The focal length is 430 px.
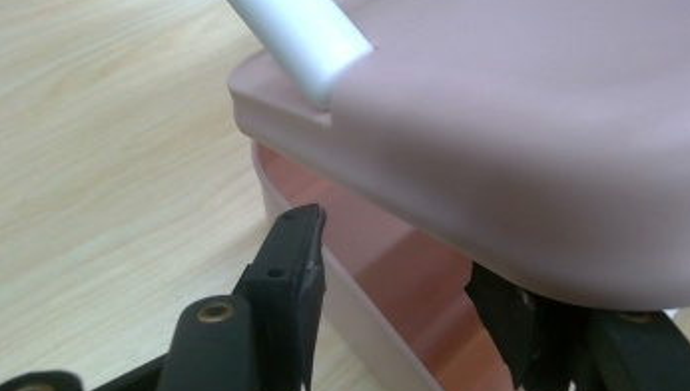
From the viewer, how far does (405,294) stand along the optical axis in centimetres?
28.7

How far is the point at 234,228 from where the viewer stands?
28.9 cm

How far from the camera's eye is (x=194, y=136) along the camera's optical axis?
30.9 cm

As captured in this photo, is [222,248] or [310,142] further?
[222,248]

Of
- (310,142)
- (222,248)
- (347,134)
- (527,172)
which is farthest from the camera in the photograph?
(222,248)

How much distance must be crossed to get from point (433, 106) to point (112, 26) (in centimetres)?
33.5

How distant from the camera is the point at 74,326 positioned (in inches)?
9.95

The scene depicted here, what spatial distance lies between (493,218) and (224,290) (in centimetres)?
23.2

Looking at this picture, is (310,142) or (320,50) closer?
(320,50)

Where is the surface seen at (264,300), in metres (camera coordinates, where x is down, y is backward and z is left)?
(0.018, -0.075, 0.014)

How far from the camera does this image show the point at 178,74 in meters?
0.325

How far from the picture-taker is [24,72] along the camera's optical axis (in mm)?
306

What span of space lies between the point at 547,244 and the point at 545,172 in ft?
0.039

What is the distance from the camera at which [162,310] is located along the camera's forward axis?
0.263 metres

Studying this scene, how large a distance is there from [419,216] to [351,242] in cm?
21.0

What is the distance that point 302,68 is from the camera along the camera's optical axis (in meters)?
0.098

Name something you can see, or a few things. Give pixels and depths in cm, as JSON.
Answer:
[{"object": "lid", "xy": [571, 122], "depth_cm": 6.2}]

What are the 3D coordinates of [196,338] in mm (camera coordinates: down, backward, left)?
(21, -64, 22)
